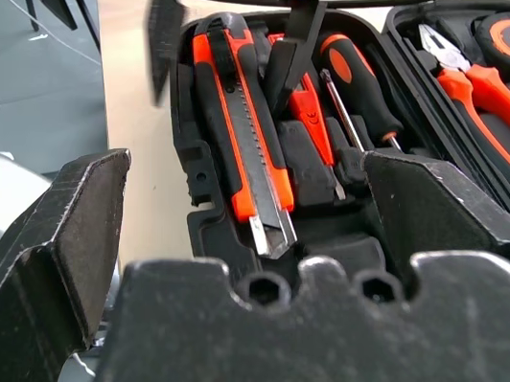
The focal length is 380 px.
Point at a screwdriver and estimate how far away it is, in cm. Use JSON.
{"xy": [355, 79], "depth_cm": 23.5}
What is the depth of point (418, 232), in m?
0.078
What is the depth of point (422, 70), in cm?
23.7
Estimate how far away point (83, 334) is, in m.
0.068
